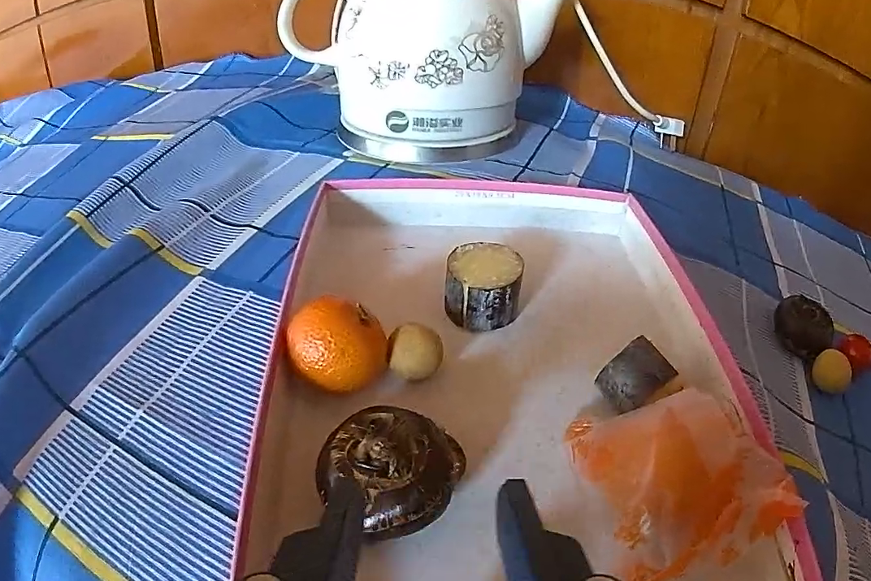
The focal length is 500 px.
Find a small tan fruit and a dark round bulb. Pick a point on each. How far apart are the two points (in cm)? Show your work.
Small tan fruit: pixel (416, 352), depth ≈ 19.7 cm
Dark round bulb: pixel (392, 469), depth ≈ 15.4 cm
Difference across the image ≈ 3.8 cm
Depth difference = 19.7 − 15.4 = 4.3 cm
Total distance = √(difference across the image² + depth difference²) = √(3.8² + 4.3²) = 5.7 cm
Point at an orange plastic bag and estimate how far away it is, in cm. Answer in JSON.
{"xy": [675, 477], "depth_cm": 13.2}
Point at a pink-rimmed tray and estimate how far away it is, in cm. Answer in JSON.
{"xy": [581, 275], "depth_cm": 26.5}
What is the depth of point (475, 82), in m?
0.316
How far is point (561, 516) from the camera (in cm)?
17.1
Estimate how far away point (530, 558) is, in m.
0.086
